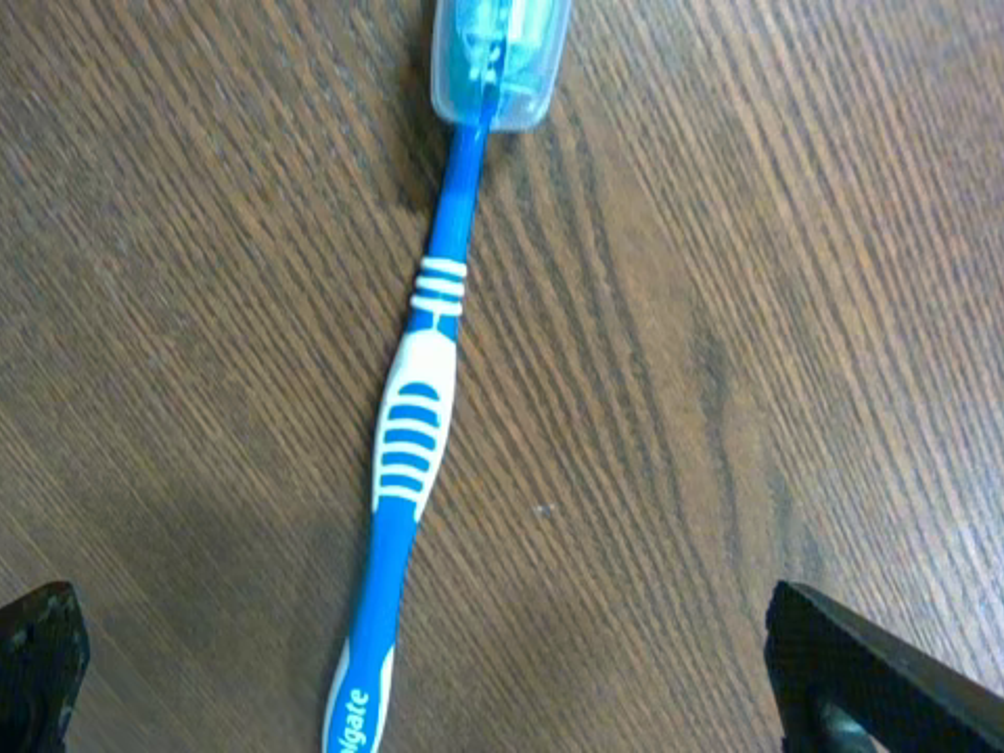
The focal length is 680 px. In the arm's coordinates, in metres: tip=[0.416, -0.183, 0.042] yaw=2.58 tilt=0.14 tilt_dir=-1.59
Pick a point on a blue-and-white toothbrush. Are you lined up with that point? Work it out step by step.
Blue-and-white toothbrush: at (496, 34)
Spot straight below the gripper: (426, 493)
Gap right in the picture ~ 0.010 m
Gap up in the picture ~ 0.080 m
Picture right, in the arm's axes = (cos(yaw), sin(yaw)) = (cos(2.58), sin(2.58)) = (-0.846, 0.533)
Picture up, in the arm's axes = (-sin(yaw), cos(yaw)) = (-0.533, -0.846)
Move = gap right * picture right + gap up * picture up = 0.010 * (-0.846, 0.533) + 0.080 * (-0.533, -0.846) = (-0.051, -0.062) m
New position = tip + move = (0.416, -0.183) + (-0.051, -0.062) = (0.365, -0.245) m
Distance to move = sqrt((-0.051)**2 + (-0.062)**2) = 0.080 m
Lined up (within 0.02 m)? 0.080 >= 0.02, so no
